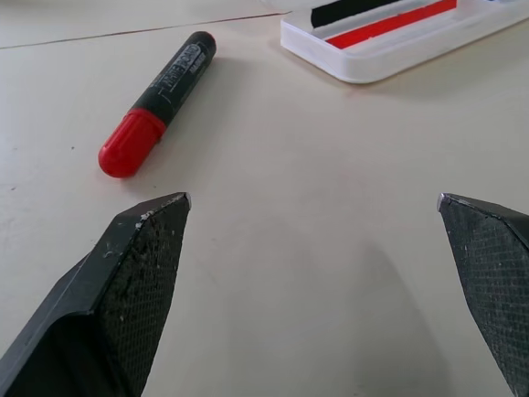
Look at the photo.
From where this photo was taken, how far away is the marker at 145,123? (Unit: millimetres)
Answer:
Estimated at 172 mm.
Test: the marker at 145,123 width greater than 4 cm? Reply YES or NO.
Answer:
NO
